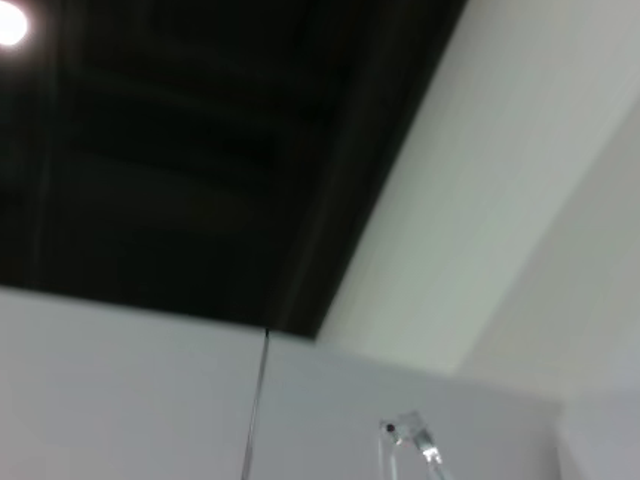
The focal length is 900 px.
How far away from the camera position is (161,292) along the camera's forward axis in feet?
10.99

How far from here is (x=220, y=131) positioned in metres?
2.78

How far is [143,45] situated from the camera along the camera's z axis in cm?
261.4

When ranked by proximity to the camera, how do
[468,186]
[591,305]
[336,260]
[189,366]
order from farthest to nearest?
[336,260], [468,186], [591,305], [189,366]

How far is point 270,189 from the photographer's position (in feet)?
9.51

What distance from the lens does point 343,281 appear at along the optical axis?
2725 millimetres

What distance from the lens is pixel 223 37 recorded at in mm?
2546

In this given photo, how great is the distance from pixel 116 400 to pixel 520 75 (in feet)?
3.58

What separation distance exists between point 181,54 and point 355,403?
183.8 centimetres

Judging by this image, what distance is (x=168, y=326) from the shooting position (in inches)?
39.04

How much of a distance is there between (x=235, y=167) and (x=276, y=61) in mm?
432

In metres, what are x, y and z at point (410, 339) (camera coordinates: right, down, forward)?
(0.203, 0.224, 2.026)

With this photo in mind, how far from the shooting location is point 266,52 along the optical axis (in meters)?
2.55

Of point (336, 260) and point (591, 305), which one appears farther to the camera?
point (336, 260)

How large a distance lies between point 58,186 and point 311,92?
1015 millimetres

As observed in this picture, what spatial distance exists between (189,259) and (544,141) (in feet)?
6.12

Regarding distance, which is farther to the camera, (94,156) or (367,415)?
(94,156)

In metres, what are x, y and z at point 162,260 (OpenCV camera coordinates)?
(-0.569, 0.075, 3.231)

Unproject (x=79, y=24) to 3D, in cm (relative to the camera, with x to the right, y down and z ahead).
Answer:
(-69.9, -62.6, 260.2)

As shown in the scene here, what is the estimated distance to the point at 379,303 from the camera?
91.31 inches

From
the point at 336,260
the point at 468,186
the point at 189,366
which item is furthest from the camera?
the point at 336,260

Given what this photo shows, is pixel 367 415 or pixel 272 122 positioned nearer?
pixel 367 415

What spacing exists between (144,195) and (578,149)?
6.180 feet
